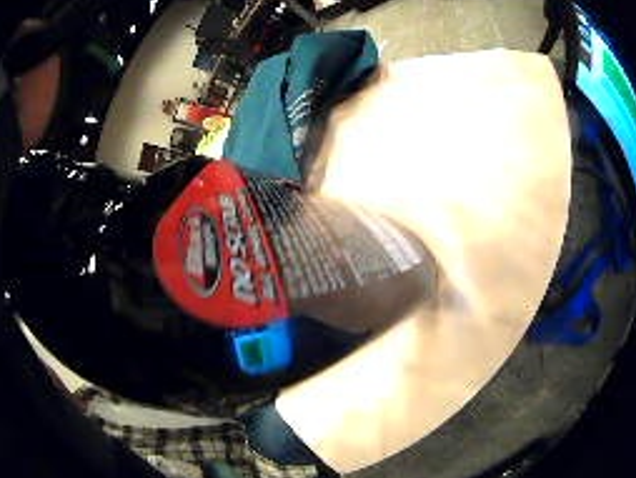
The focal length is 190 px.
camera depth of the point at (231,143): 23.0cm
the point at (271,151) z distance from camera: 17.6cm
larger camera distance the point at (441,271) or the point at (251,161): the point at (251,161)
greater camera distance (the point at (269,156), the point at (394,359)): the point at (269,156)
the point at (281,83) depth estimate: 15.0cm
